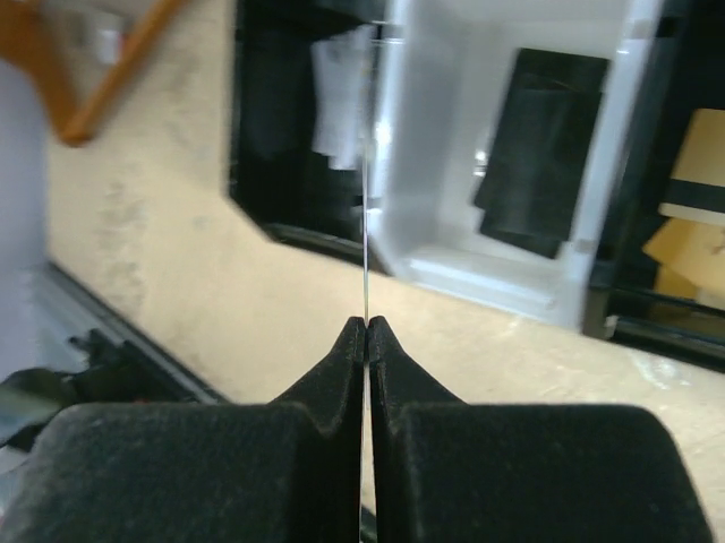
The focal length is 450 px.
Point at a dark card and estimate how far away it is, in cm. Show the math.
Location: (543, 148)
Endpoints: (514, 245), (559, 53)
Apparent size = sqrt((559 - 514)^2 + (245 - 53)^2) = 197 px
Actual size: about 11.4 cm
Distance = focal length * actual size / apparent size = 450 * 11.4 / 197 = 26.0 cm
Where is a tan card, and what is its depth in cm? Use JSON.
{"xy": [691, 242], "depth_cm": 23.0}
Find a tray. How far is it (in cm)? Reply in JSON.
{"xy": [499, 284], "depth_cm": 25.9}
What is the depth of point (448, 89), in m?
0.28
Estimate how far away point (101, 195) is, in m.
0.56
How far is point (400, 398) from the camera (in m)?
0.08
